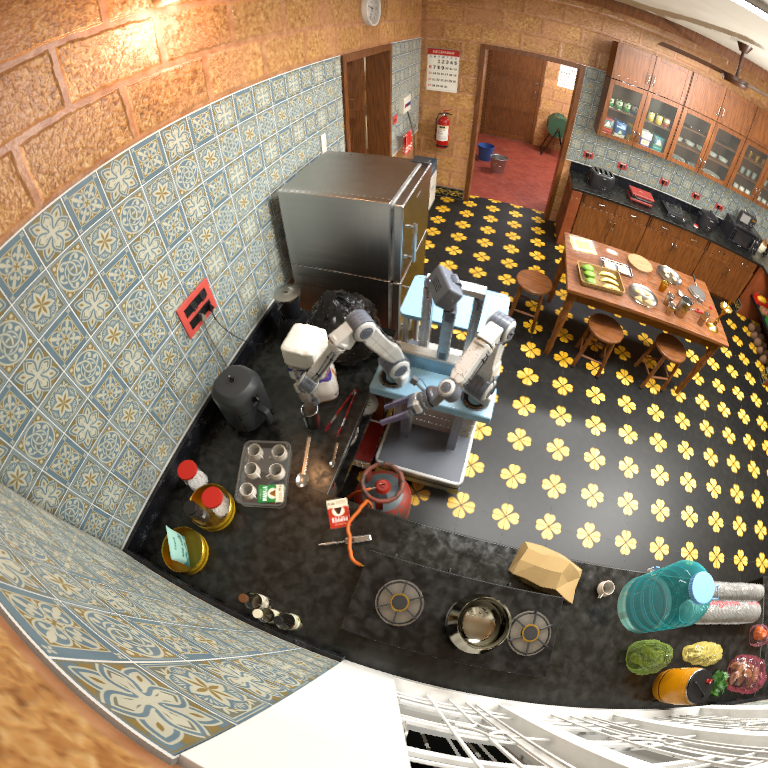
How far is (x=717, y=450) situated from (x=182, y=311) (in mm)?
4013

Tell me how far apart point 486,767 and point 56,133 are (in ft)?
6.062

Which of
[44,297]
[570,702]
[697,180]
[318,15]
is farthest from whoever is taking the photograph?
[697,180]

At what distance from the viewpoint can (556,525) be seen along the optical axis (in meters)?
2.297

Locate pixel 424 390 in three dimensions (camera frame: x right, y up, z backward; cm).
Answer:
(13.4, -2.2, -129.9)

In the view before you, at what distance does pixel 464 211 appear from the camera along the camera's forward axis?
453.6cm

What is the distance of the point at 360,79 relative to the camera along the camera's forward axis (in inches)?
109.52

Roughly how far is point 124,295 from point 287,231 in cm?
103.7

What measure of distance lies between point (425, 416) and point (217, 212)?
5.358ft

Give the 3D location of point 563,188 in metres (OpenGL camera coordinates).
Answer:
(2.221, 2.419, -4.098)

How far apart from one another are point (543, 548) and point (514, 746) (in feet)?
2.871

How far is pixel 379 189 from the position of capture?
1.743 metres

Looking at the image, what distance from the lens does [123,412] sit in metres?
1.270

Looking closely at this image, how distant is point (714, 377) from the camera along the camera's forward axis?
9.874 ft

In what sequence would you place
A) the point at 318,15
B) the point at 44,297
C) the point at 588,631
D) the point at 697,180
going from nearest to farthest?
the point at 44,297
the point at 588,631
the point at 318,15
the point at 697,180

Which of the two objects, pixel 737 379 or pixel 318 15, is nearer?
pixel 318 15

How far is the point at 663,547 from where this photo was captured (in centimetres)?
212.7

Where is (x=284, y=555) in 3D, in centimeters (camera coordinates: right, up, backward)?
(-41.4, -71.3, -149.3)

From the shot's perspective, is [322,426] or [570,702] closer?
[570,702]

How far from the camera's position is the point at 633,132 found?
2.953m

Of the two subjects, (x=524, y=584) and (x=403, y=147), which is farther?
(x=403, y=147)

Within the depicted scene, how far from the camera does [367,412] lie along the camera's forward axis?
232.9 centimetres

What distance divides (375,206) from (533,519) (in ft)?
6.834
